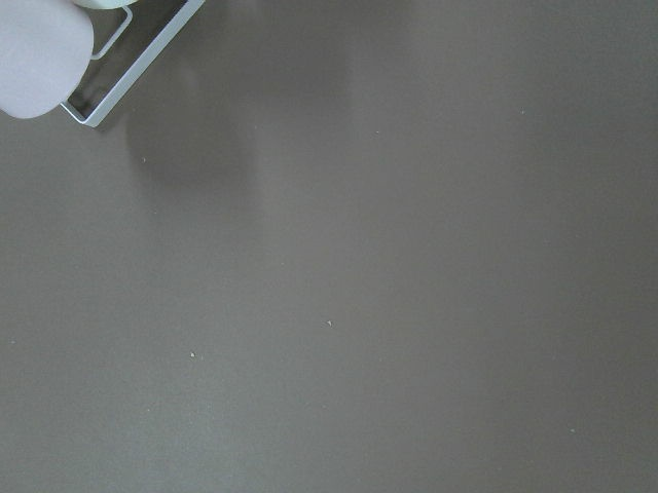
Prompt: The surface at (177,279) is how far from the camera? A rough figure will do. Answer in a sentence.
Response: I'd say 14 inches.

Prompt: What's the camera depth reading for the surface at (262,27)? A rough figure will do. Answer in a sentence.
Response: The surface at (262,27) sits about 14 inches away.

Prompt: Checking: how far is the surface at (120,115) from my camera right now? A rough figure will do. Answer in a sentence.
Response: The camera is 14 inches from the surface at (120,115).

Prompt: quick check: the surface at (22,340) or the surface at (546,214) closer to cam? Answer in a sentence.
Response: Pretty sure it's the surface at (546,214).

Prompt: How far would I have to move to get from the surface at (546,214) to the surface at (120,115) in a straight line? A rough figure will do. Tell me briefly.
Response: 13 inches or so.

